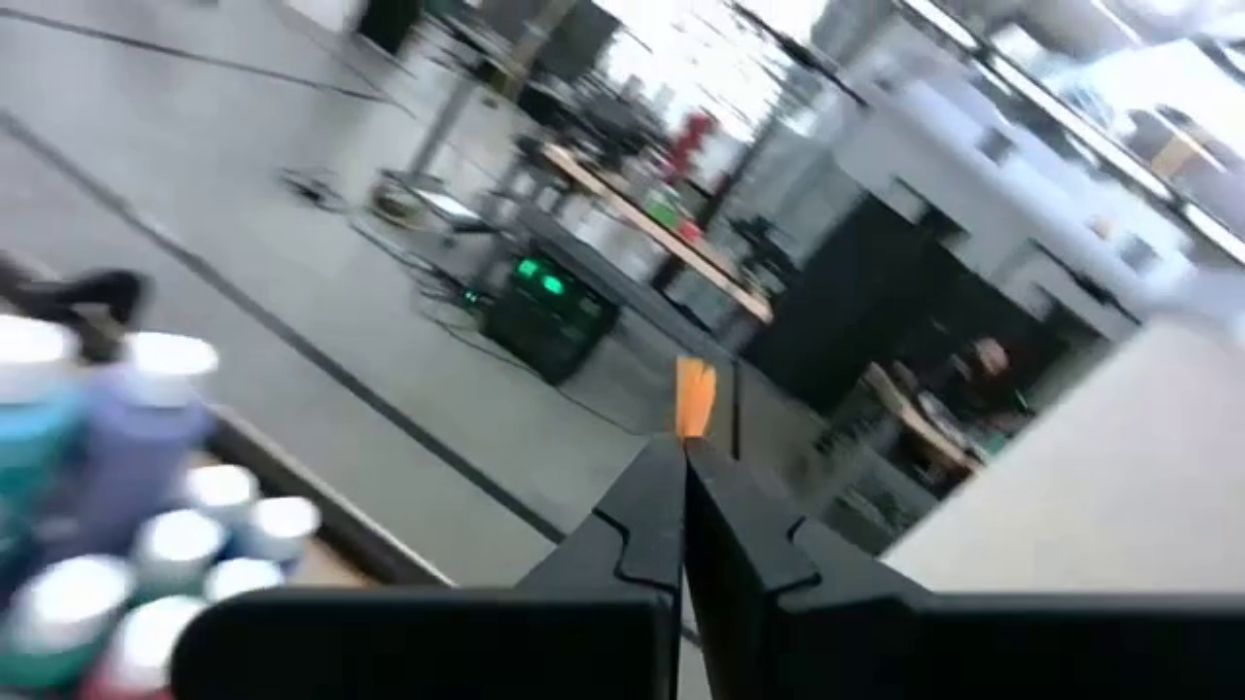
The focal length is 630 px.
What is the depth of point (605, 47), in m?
3.111
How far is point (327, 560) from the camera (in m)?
0.437
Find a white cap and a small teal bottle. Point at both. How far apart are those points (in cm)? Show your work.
White cap: pixel (170, 360), depth ≈ 27.4 cm
Small teal bottle: pixel (67, 605), depth ≈ 23.7 cm
Gap in the image plane ≈ 9.3 cm
Depth gap = 27.4 − 23.7 = 3.7 cm
Straight-line distance = √(gap in the image plane² + depth gap²) = √(9.3² + 3.7²) = 10.0 cm
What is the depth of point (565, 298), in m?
2.808
